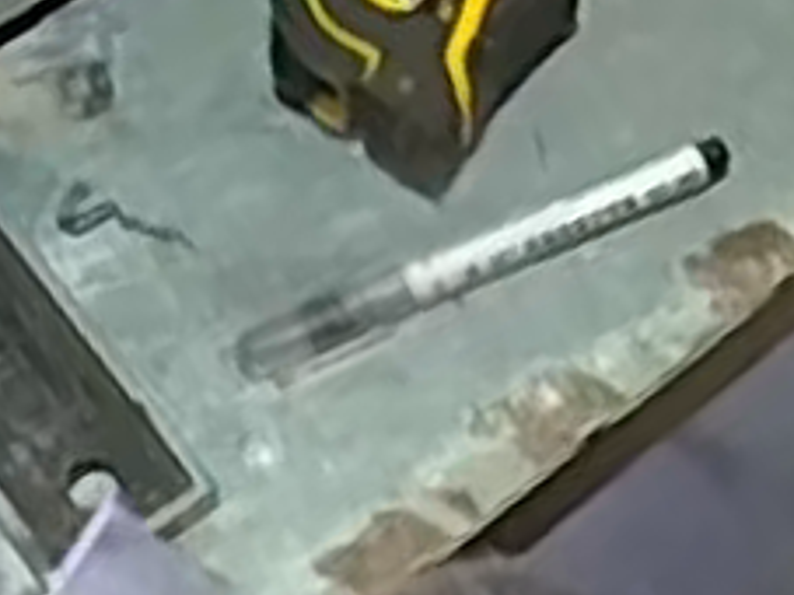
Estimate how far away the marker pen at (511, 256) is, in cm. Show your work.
Edges: (236, 364), (732, 161)
Real span across the view ~ 13.7 cm
Span in pixels = sqrt((732 - 236)**2 + (364 - 161)**2) = 536 px
Focal length ~ 2150 px
Depth = focal length * real span / span in pixels = 2150 * 13.7 / 536 = 55.0 cm
